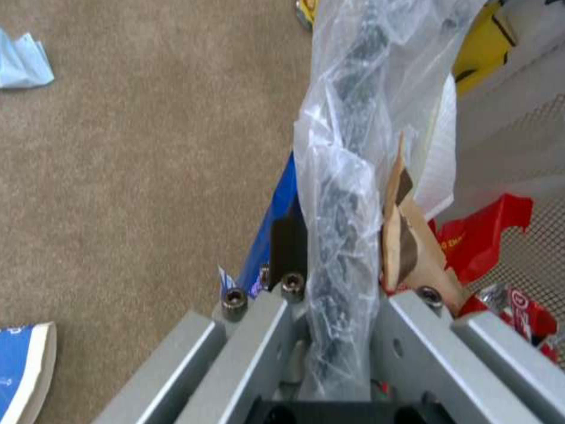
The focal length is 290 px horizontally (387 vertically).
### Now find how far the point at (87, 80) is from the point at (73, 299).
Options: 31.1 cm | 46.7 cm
31.1 cm

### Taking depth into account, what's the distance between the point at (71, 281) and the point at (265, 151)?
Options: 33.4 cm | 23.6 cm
33.4 cm

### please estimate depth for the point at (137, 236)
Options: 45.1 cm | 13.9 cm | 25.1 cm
45.1 cm

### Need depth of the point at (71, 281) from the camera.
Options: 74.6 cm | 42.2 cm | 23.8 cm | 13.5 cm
42.2 cm

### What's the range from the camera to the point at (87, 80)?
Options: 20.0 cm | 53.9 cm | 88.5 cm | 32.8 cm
53.9 cm

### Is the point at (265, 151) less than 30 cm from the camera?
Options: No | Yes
No

